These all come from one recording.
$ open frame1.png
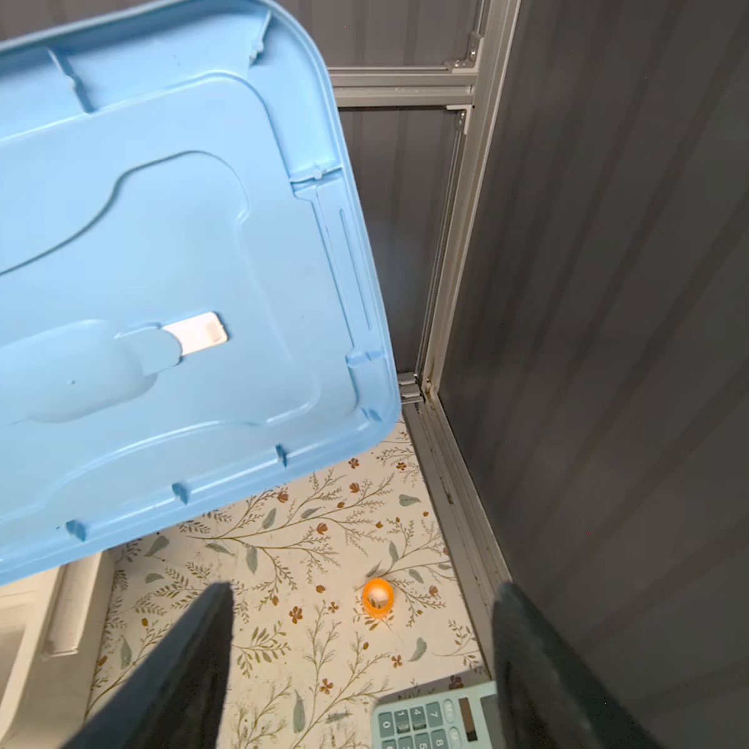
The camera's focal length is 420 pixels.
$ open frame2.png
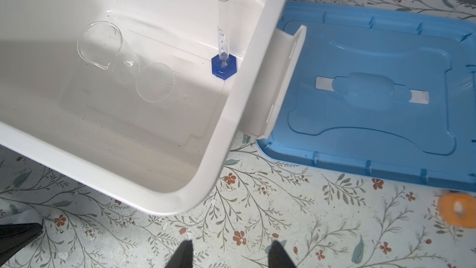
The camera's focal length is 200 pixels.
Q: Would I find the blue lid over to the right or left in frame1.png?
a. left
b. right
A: a
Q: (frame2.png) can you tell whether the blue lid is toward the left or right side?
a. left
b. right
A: b
